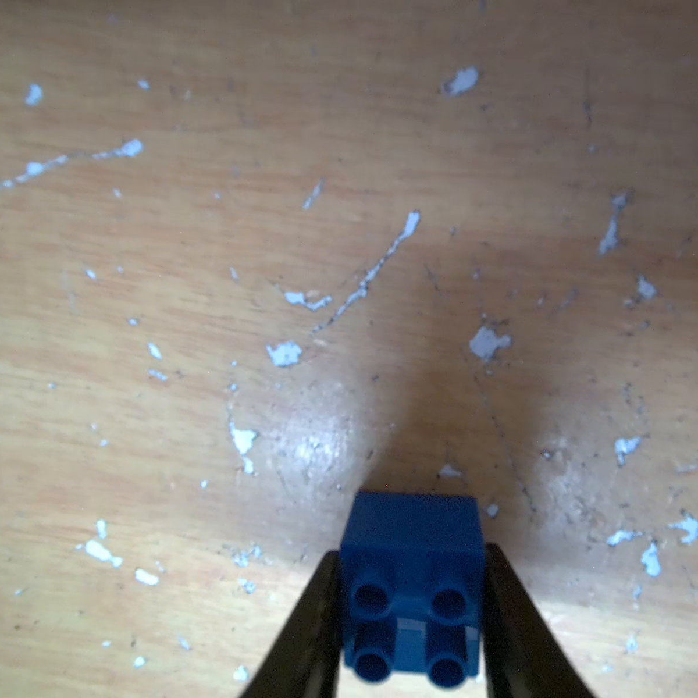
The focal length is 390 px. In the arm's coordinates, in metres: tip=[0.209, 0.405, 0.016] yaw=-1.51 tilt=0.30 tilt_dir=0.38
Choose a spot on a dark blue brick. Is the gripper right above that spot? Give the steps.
Dark blue brick: pixel (413, 579)
Going straight down, the gripper lands at: (402, 570)
Gap right in the picture: about 0.002 m
Gap up in the picture: about 0.006 m (as if seen from straight overhead; perspective puts the point's pixel below the landing spot)
Picture right, in the arm's axes = (cos(yaw), sin(yaw)) = (cos(-1.51), sin(-1.51)) = (0.061, -0.998)
Picture up, in the arm's axes = (-sin(yaw), cos(yaw)) = (0.998, 0.061)
Move = gap right * picture right + gap up * picture up = 0.002 * (0.061, -0.998) + 0.006 * (0.998, 0.061) = (0.006, -0.002) m
Goal = tip + move = (0.209, 0.405) + (0.006, -0.002) = (0.215, 0.403) m
Length of the move = sqrt(0.006^2 + (-0.002)^2) = 0.006 m
Lined up (within 0.02 m)? 0.006 < 0.02, so yes
